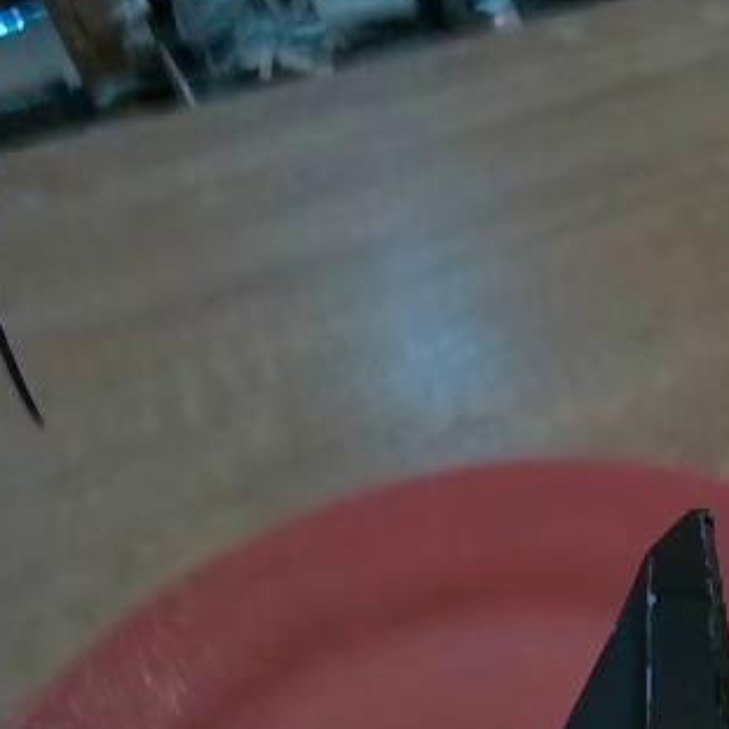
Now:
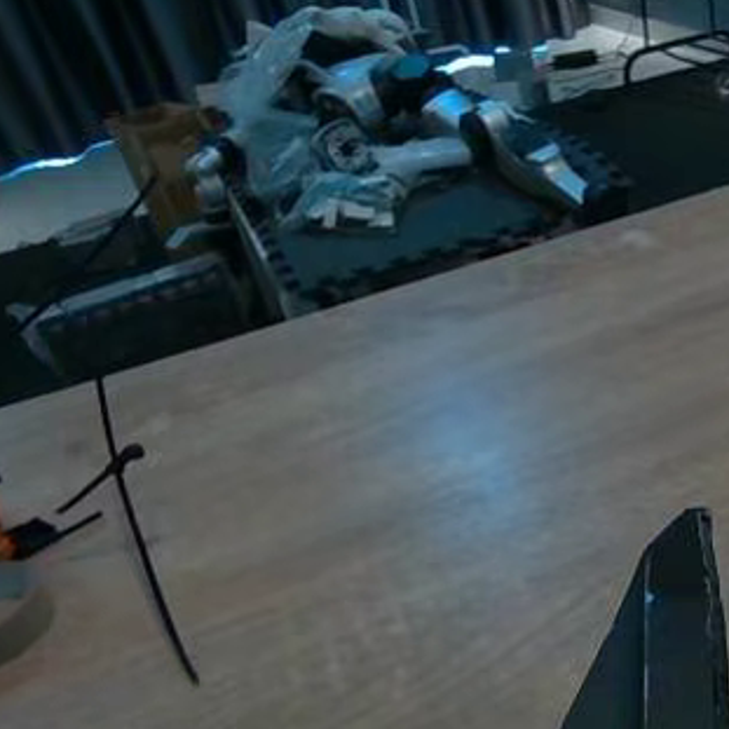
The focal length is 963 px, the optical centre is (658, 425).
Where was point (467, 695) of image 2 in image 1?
[334, 426]
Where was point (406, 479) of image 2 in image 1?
[293, 242]
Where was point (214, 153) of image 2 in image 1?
[143, 3]
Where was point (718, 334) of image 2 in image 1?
[643, 111]
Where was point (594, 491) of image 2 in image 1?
[494, 248]
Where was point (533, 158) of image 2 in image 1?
[482, 9]
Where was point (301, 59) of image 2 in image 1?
out of view
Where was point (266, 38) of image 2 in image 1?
out of view
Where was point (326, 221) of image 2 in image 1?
[262, 73]
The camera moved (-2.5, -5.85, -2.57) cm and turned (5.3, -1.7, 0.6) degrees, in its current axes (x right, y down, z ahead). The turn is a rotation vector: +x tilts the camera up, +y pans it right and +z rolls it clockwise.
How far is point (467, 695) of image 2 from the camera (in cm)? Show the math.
Same point in image 1: (334, 426)
Lens distortion: small
Corrected for the turn = (334, 426) rotated by (-5.3, 1.7, -0.6) degrees = (365, 518)
Parallax in y = 518 - 695 = -177 px
Pixels from centre = 518 - 425 = 93 px
Depth = (focal length * move down - pixels from centre * move ahead) / parallax = (963 * (-5.85) - 93 * (-2.57)) / (-177) = (-5633.55 - (-239.01)) / (-177) = -5394.54 / (-177) = 30.5 cm
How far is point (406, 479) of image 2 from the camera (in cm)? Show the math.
Same point in image 1: (293, 242)
Lens distortion: small
Corrected for the turn = (293, 242) rotated by (-5.3, 1.7, -0.6) degrees = (328, 338)
Parallax in y = 338 - 479 = -141 px
Pixels from centre = 338 - 425 = -87 px
Depth = (focal length * move down - pixels from centre * move ahead) / parallax = (963 * (-5.85) - (-87) * (-2.57)) / (-141) = (-5633.55 - 223.59) / (-141) = -5857.14 / (-141) = 41.5 cm
